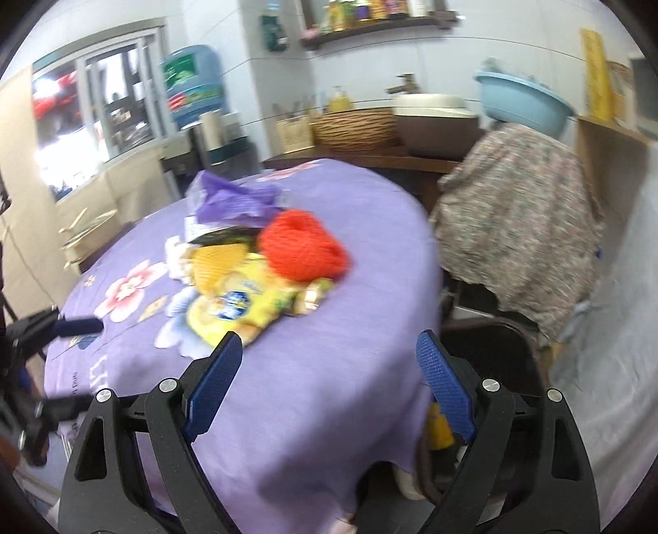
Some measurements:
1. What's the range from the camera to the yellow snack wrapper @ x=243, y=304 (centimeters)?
The depth is 23.6 centimeters.
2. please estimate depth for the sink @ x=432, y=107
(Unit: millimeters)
Roughly 519 millimeters from the viewpoint.
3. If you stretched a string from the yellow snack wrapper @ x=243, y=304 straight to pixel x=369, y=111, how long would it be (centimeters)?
Around 73.9 centimeters.
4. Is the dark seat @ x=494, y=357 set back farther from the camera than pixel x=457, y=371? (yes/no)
yes
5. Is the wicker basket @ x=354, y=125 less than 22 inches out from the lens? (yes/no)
no
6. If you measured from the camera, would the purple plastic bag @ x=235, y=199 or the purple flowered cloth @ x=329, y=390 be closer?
The purple flowered cloth is the nearer one.
